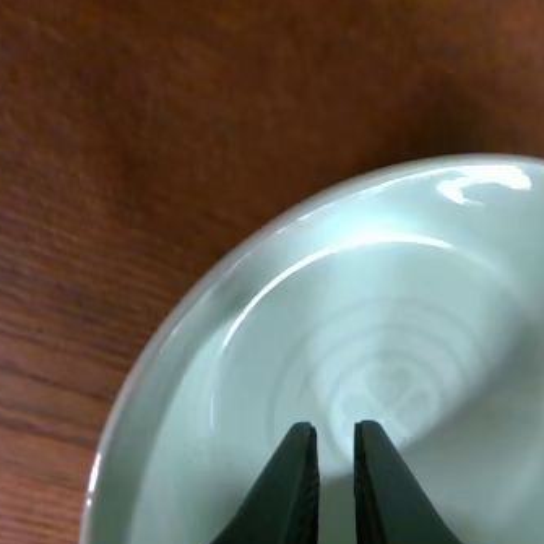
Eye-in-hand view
To bring the tool in line with the pale grey cup, nudge it right.
The estimated depth of the pale grey cup from the camera is 5 inches.
